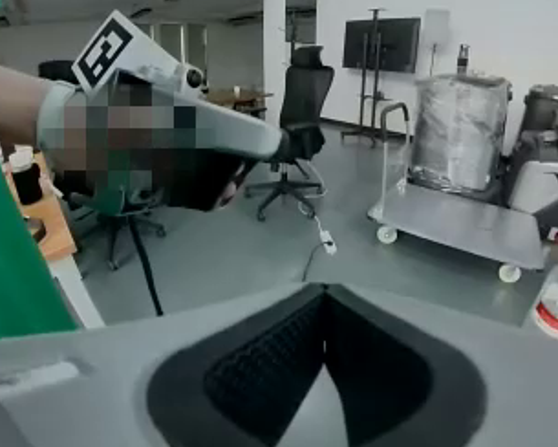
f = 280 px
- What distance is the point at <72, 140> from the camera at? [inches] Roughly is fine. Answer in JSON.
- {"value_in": 7}
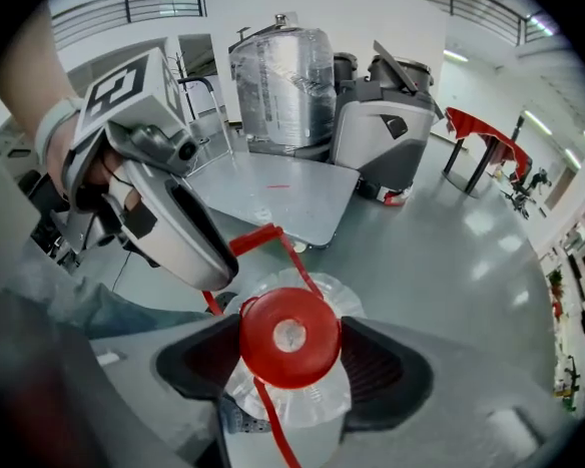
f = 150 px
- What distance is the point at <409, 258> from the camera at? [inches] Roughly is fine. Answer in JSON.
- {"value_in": 27}
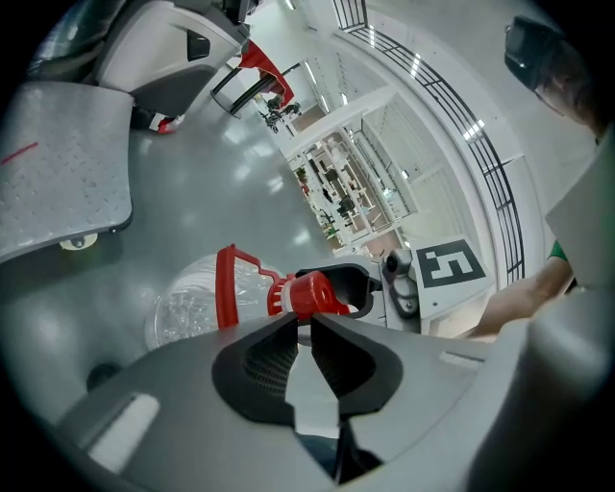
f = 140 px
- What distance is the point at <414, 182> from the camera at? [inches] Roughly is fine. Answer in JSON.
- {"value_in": 127}
